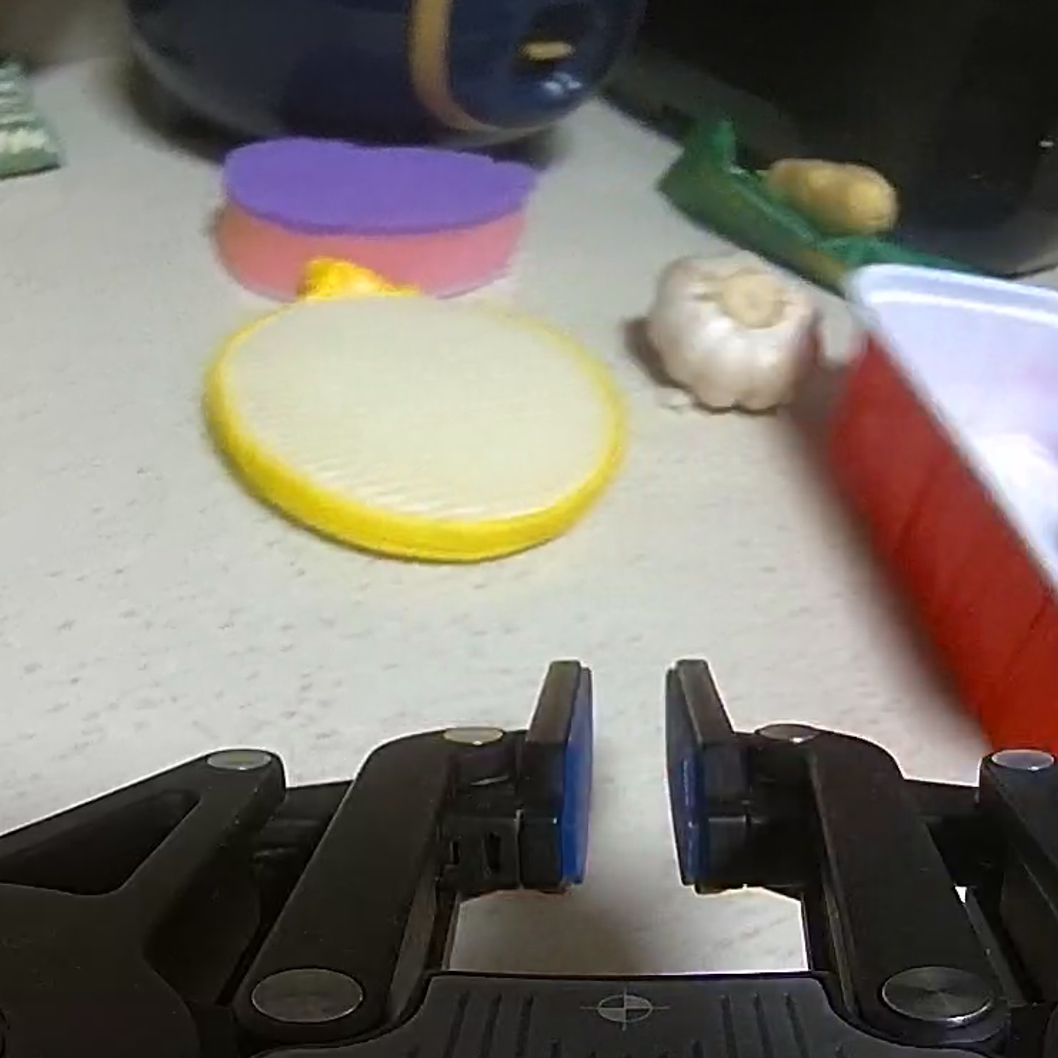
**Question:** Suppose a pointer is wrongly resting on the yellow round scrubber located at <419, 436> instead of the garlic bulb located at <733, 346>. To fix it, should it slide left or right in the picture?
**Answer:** Right.

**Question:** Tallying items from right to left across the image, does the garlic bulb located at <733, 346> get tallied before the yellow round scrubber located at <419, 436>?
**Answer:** Yes.

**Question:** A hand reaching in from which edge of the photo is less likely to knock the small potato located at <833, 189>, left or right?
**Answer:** Left.

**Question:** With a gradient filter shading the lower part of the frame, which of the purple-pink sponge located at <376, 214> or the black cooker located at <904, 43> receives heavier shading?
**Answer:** The purple-pink sponge.

